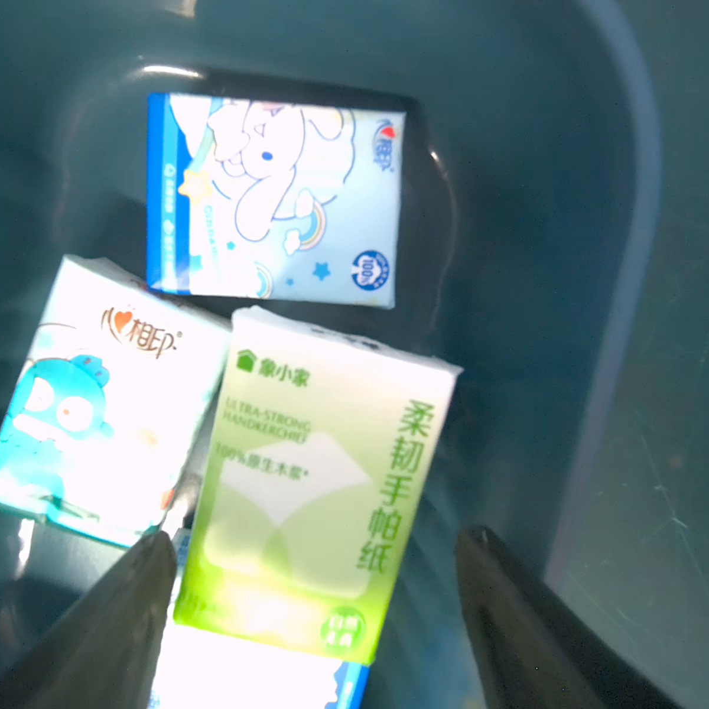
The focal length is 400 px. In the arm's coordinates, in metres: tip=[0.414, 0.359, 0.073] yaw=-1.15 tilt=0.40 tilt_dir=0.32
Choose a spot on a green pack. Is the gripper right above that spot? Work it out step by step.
Green pack: pixel (332, 407)
Spot straight below the gripper: (325, 575)
Error right in the picture: about 0.000 m
Error up in the picture: about 0.038 m
Picture right, in the arm's axes = (cos(yaw), sin(yaw)) = (cos(-1.15), sin(-1.15)) = (0.408, -0.913)
Picture up, in the arm's axes = (-sin(yaw), cos(yaw)) = (0.913, 0.408)
Move = error right * picture right + error up * picture up = 0.000 * (0.408, -0.913) + 0.038 * (0.913, 0.408) = (0.035, 0.016) m
New position = tip + move = (0.414, 0.359) + (0.035, 0.016) = (0.449, 0.375) m
Distance to move = sqrt(0.035^2 + 0.016^2) = 0.038 m
Lined up (within 0.02 m)? 0.038 >= 0.02, so no
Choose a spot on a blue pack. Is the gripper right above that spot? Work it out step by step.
Blue pack: pixel (273, 195)
Spot straight below the gripper: (325, 575)
Error right in the picture: about -0.014 m
Error up in the picture: about 0.088 m
Picture right, in the arm's axes = (cos(yaw), sin(yaw)) = (cos(-1.15), sin(-1.15)) = (0.408, -0.913)
Picture up, in the arm's axes = (-sin(yaw), cos(yaw)) = (0.913, 0.408)
Move = error right * picture right + error up * picture up = -0.014 * (0.408, -0.913) + 0.088 * (0.913, 0.408) = (0.075, 0.049) m
New position = tip + move = (0.414, 0.359) + (0.075, 0.049) = (0.489, 0.408) m
Distance to move = sqrt(0.075^2 + 0.049^2) = 0.090 m
Lined up (within 0.02 m)? 0.090 >= 0.02, so no
